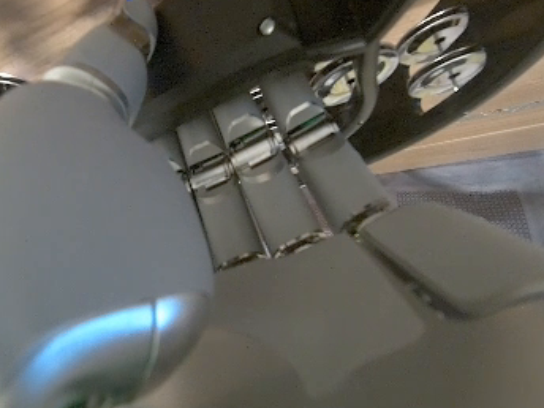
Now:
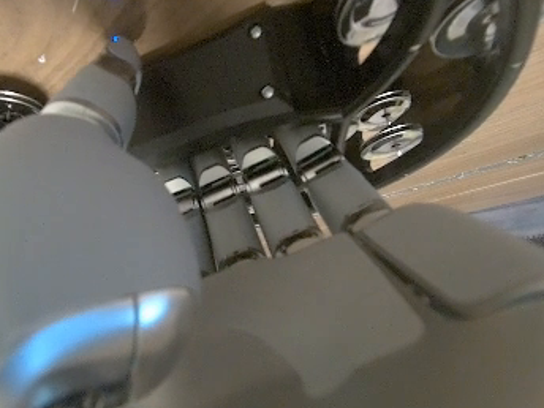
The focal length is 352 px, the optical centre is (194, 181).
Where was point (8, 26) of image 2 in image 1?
out of view
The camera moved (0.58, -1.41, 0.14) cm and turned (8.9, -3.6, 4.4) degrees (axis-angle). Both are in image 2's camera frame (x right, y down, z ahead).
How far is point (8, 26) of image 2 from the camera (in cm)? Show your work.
In image 1: out of view, so can't triangulate
Depth: about 12.9 cm
